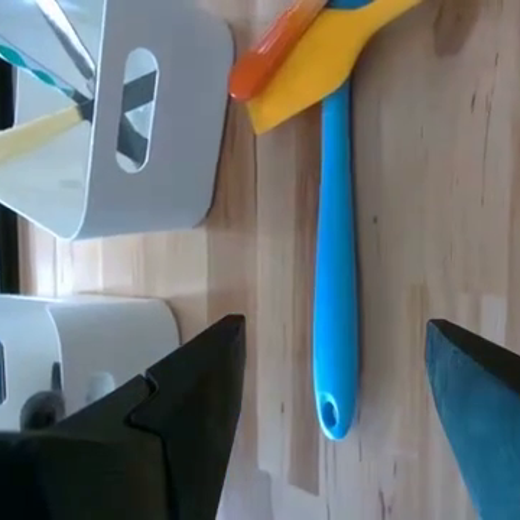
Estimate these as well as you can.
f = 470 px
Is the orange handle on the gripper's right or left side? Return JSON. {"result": "left"}
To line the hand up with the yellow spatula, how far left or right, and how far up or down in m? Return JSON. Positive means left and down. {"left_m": 0.000, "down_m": -0.065}
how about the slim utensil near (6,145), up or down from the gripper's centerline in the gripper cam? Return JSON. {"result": "up"}
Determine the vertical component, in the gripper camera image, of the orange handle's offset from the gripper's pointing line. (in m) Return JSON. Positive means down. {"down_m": -0.068}
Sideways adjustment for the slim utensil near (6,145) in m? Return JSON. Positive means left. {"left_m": 0.194}
